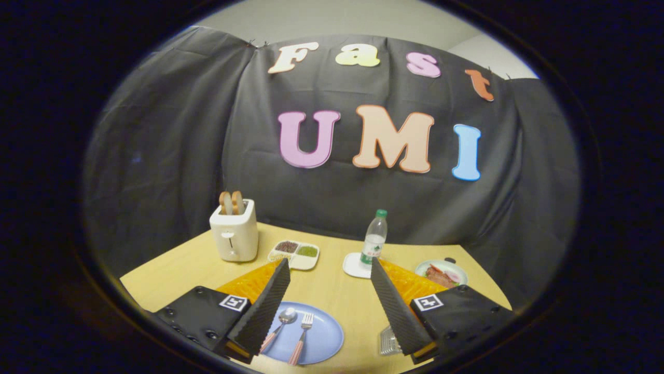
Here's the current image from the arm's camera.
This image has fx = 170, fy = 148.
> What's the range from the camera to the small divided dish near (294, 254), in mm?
The small divided dish near (294, 254) has a depth from the camera of 510 mm.
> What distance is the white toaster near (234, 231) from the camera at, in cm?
From where the picture was taken, the white toaster near (234, 231) is about 40.7 cm away.
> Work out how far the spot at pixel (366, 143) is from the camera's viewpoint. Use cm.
Seen from the camera, the spot at pixel (366, 143) lies at a depth of 66.6 cm.
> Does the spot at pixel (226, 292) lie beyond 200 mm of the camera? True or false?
False
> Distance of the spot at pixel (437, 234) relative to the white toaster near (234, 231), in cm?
The real-world distance between the white toaster near (234, 231) and the spot at pixel (437, 234) is approximately 83.6 cm.
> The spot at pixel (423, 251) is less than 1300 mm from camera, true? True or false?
True
